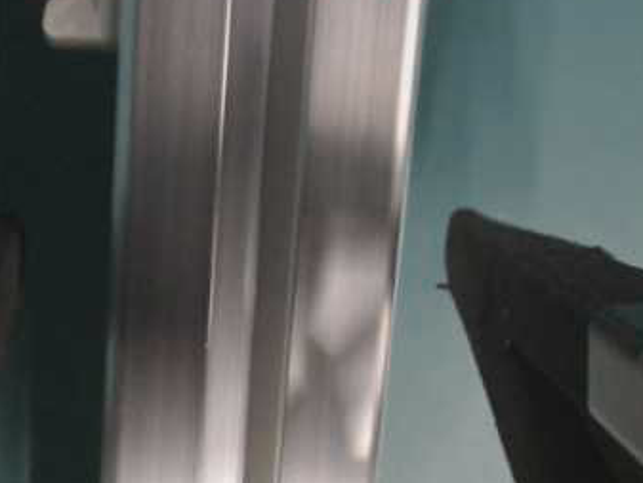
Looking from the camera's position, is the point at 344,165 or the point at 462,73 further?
the point at 462,73

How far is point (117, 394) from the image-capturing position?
0.416ft

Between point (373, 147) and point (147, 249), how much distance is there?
25mm

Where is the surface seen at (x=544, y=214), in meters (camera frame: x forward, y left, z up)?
(0.185, -0.033, 0.004)

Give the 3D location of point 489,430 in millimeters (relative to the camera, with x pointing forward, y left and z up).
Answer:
(195, -26, -30)

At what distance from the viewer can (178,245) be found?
123 mm

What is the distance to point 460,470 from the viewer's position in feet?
0.64

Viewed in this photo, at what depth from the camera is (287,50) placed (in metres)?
0.12

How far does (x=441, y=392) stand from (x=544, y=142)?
0.04 meters

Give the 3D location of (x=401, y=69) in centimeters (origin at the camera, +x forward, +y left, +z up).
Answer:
(12.2, -0.8, 1.7)

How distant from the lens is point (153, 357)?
125 millimetres

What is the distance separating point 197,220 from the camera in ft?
0.40

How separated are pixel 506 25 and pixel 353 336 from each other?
0.07 meters

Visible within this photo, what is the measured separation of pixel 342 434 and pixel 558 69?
73mm

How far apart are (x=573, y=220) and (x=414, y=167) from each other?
2.6 centimetres

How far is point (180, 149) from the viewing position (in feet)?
0.39

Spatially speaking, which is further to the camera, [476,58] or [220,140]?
[476,58]

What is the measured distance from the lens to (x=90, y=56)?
172mm

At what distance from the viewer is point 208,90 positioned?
0.12m

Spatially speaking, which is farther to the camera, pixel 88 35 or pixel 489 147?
pixel 489 147

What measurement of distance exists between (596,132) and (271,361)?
0.245ft
